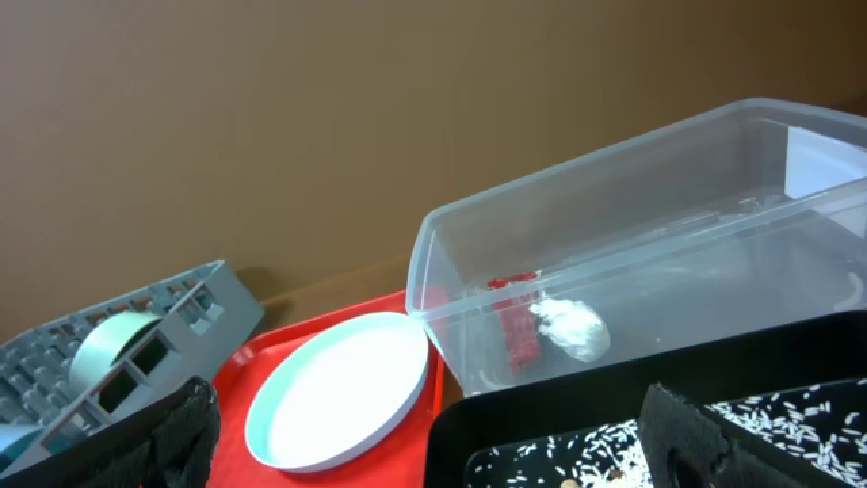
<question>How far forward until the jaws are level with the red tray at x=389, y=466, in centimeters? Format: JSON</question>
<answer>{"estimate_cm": 15.1}</answer>
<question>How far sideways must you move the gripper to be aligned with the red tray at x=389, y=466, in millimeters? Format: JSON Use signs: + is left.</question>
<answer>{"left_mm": 30}</answer>
